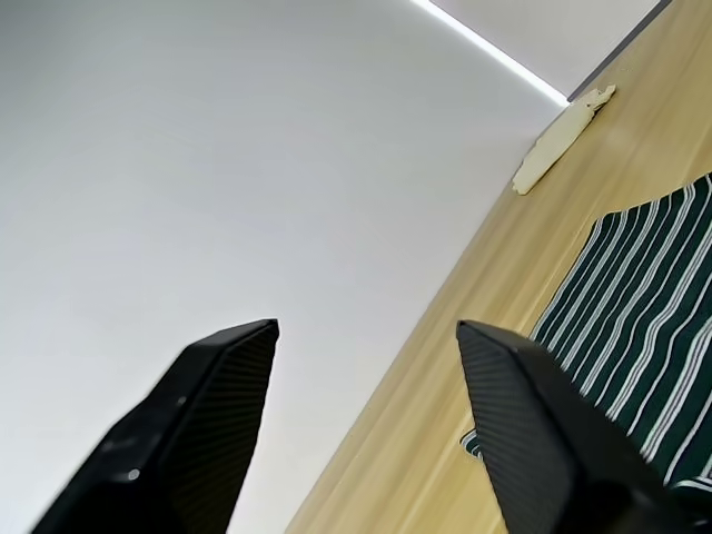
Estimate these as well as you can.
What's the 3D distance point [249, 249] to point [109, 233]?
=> roughly 250 millimetres
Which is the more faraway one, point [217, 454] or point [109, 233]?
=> Point [109, 233], it's more distant.
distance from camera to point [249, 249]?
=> 658 millimetres, roughly.
